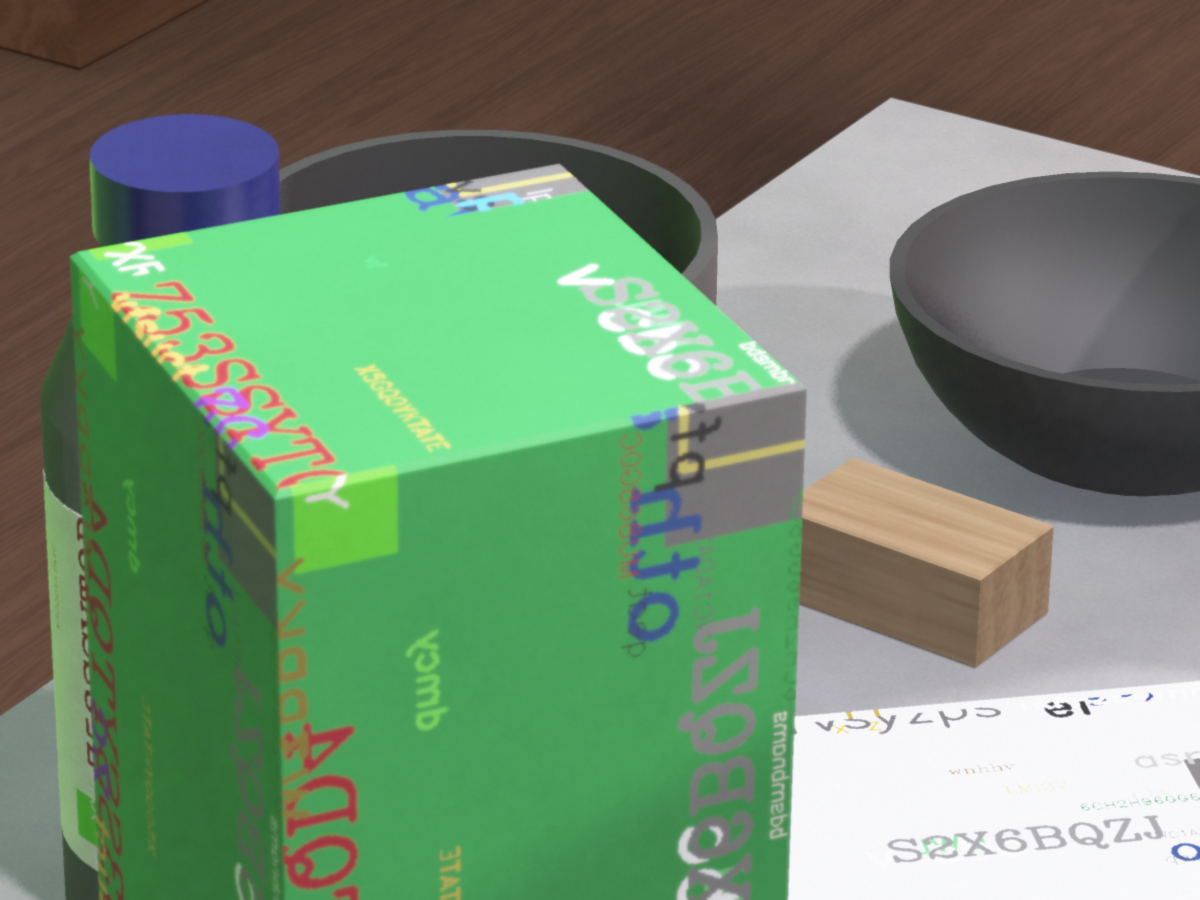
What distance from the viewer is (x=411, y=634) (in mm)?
539

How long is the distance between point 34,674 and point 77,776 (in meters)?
1.285

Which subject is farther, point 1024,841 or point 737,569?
point 1024,841

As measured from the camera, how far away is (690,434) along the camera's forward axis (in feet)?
1.783

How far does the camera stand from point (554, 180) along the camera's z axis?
1.957 ft

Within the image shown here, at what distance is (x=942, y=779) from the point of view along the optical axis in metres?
0.826

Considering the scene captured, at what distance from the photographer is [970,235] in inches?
38.57

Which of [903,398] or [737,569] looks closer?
[737,569]

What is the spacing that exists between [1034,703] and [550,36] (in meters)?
1.875

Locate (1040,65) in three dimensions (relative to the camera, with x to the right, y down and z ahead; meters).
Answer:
(0.249, -0.218, 2.670)

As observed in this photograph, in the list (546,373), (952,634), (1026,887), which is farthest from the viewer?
(952,634)

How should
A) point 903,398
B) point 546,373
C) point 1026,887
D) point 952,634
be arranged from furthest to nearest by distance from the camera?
point 903,398
point 952,634
point 1026,887
point 546,373

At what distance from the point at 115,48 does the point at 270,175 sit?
1.941 m

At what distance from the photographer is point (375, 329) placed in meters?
0.559

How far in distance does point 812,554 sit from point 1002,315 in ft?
0.352

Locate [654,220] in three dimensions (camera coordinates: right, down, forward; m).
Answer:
(0.010, -0.044, 0.899)

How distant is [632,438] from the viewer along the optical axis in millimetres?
540

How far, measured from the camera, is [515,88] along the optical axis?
103.67 inches

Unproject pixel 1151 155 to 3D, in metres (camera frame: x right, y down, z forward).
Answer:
(0.300, -0.160, 2.562)

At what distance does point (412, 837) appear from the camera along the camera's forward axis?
1.810 feet

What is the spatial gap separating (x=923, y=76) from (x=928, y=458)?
5.620 feet

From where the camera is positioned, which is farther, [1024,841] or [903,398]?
[903,398]

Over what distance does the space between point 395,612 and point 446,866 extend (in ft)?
0.120
